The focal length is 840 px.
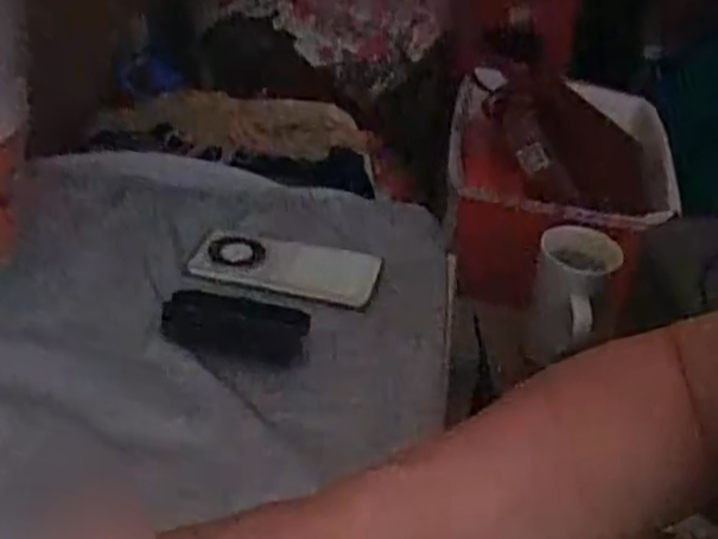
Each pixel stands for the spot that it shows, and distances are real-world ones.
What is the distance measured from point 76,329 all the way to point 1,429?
0.104 metres

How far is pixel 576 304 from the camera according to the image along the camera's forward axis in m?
0.865

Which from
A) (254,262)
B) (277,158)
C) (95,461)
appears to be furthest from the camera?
(277,158)

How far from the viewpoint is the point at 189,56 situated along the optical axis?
37.27 inches

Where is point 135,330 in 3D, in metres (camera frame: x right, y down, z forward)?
(-0.166, 0.045, 0.623)

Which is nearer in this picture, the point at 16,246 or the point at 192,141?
the point at 16,246

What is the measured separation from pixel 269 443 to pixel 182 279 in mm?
194

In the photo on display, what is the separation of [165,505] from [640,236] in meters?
0.523

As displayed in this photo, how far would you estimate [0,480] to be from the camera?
20.54 inches

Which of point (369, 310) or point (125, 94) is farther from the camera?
point (125, 94)

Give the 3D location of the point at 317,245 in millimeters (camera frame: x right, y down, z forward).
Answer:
(-36, -21, 735)

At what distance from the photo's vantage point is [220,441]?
554 millimetres

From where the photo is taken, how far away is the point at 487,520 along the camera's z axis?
31.0 centimetres

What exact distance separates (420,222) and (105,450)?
373mm

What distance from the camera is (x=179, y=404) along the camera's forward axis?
0.572 m

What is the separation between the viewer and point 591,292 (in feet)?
2.819

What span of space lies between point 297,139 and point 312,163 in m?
0.068

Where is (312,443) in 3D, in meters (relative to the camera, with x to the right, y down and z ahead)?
(-0.031, 0.117, 0.565)

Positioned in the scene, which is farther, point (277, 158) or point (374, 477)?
point (277, 158)

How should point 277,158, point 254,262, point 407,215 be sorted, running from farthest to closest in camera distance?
point 277,158 → point 407,215 → point 254,262

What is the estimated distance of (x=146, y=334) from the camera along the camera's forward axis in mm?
622

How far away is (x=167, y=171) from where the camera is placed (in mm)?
865

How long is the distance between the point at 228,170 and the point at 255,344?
1.011 feet
